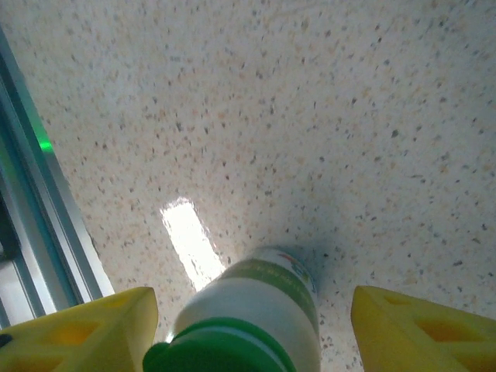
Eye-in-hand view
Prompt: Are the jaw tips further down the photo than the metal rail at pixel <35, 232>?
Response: Yes.

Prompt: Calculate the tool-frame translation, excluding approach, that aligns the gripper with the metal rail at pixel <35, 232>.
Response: Left 0.150 m; down 0.047 m.

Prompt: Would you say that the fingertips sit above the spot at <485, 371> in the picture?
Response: Yes.

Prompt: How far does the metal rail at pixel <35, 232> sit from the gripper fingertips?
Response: 0.189 m.

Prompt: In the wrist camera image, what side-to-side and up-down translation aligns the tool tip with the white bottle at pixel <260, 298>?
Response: Right 0.002 m; up 0.002 m.

